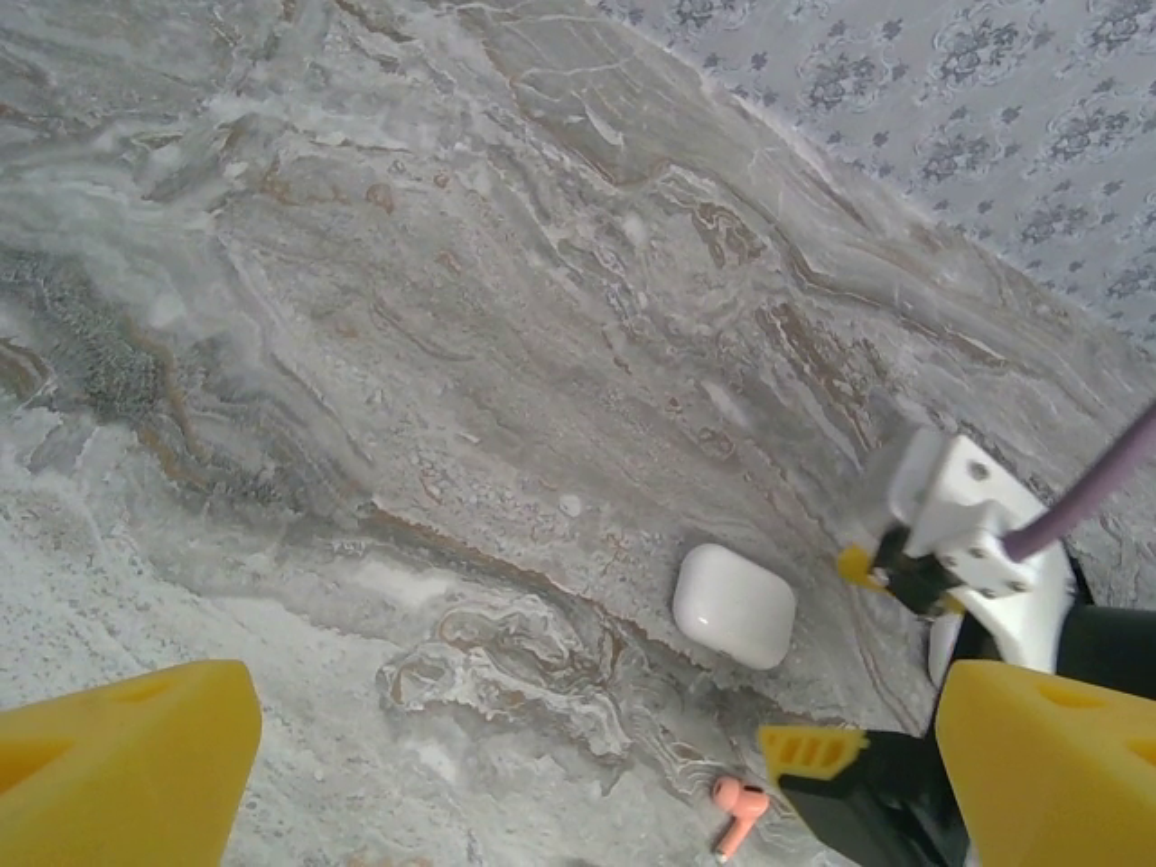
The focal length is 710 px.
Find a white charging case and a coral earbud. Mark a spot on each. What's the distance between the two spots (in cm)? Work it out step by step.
White charging case: at (732, 605), depth ≈ 31.0 cm
Coral earbud: at (745, 802), depth ≈ 28.7 cm
Gap across the image ≈ 7.5 cm
Depth gap = 31.0 − 28.7 = 2.3 cm
Straight-line distance = √(gap across the image² + depth gap²) = √(7.5² + 2.3²) = 7.8 cm
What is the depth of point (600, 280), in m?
0.372
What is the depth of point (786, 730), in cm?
26.9
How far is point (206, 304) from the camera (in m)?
0.274
